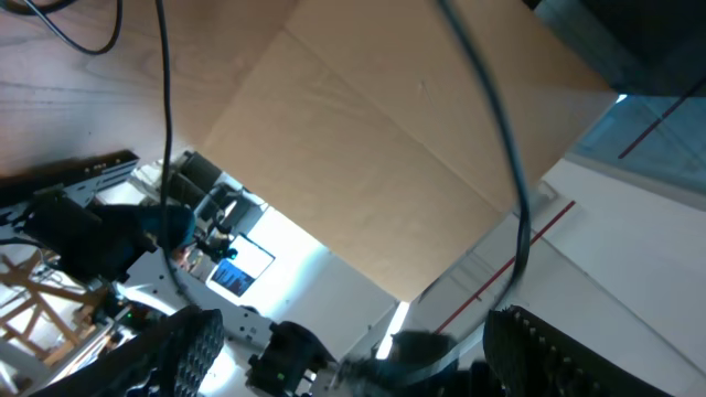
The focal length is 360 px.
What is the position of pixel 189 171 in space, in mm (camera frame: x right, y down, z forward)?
(-1617, -268, 3476)

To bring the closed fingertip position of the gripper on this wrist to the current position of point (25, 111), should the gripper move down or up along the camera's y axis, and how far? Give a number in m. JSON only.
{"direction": "up", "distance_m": 0.123}

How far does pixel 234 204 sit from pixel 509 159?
2.66m

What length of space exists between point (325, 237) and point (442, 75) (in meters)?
0.54

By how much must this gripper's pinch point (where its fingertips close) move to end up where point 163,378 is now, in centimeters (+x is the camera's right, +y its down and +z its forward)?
(-4.1, 0.6, -1.7)

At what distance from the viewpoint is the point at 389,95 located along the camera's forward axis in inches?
36.24

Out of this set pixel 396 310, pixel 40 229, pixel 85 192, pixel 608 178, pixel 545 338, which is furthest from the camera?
pixel 396 310

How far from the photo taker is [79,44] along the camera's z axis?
0.36m

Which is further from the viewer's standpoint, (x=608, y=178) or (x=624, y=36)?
(x=608, y=178)

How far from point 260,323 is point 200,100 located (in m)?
0.52

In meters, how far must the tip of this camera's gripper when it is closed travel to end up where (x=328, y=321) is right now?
3.86

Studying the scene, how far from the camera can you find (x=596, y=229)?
2493 millimetres

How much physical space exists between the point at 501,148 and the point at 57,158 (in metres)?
0.91

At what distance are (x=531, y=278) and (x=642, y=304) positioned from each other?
92.8 cm

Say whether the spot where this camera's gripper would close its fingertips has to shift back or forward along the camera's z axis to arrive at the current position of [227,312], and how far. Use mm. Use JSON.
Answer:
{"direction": "forward", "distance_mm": 370}

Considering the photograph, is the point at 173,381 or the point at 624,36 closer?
the point at 173,381

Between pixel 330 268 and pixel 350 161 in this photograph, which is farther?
pixel 330 268

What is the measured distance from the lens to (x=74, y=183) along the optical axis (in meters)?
0.49

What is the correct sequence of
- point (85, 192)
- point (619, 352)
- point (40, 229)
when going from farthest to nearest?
point (619, 352) > point (85, 192) > point (40, 229)

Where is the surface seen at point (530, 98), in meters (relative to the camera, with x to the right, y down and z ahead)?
(0.440, -0.253, 0.897)

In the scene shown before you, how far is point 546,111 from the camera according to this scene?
0.90 meters

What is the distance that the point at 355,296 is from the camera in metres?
3.65

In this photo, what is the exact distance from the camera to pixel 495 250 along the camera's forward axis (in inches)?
122.85

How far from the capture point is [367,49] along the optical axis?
0.89 meters

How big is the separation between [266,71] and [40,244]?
631 mm

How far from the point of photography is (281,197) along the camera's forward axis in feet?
3.35

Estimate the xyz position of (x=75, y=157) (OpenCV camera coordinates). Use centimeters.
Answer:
(-39.1, -5.8, 49.5)
